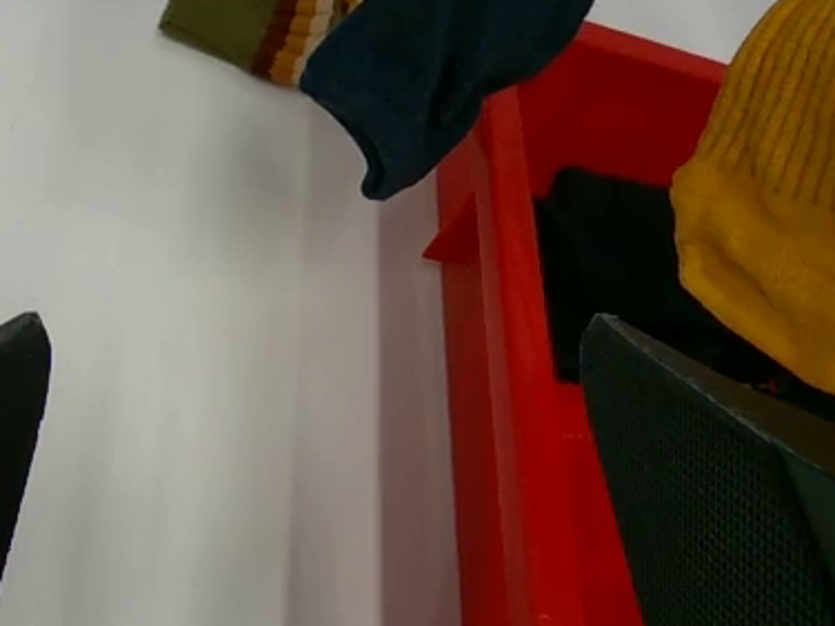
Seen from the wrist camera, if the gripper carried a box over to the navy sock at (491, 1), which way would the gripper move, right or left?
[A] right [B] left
[A] right
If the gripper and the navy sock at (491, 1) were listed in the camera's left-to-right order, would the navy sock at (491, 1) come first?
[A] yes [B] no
[B] no
